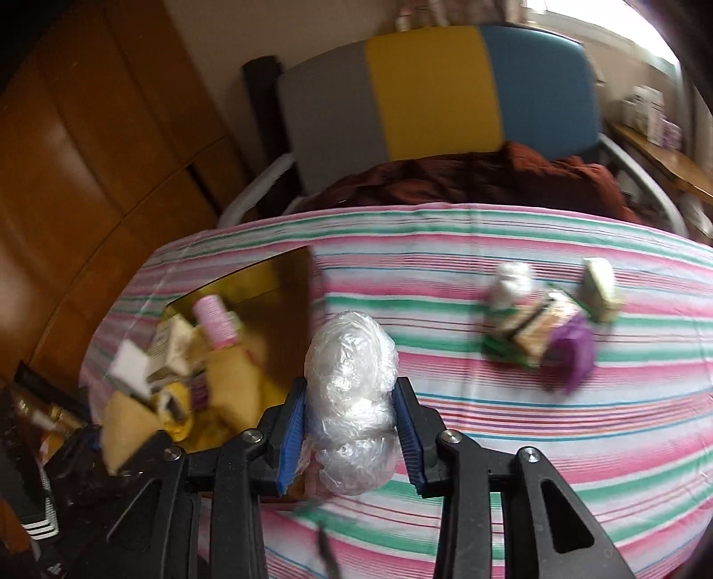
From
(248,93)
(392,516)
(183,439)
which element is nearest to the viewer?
(392,516)

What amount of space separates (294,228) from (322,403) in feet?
1.408

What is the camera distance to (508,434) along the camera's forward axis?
180mm

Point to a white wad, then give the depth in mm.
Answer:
(513, 281), 230 mm

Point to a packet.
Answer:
(530,334)

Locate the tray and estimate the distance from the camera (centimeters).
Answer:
[285, 285], 37.1 centimeters

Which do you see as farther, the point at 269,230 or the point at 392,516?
the point at 269,230

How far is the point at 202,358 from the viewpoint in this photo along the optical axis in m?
0.313

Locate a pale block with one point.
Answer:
(600,290)

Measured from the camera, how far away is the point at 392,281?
1.048 feet

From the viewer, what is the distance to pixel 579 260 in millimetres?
254

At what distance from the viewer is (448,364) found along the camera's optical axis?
235 mm

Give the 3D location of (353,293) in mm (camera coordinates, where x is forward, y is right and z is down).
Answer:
(327, 3, -20)

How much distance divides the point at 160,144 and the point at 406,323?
4.141ft

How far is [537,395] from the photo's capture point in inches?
7.48

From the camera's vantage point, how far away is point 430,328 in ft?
0.869

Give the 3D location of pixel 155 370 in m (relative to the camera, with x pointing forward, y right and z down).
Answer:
(0.281, -0.250, 0.077)

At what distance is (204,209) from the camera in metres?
1.104

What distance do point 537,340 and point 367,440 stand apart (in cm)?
19.4

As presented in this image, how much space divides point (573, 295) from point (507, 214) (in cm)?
16.8

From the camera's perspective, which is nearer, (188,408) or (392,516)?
(392,516)
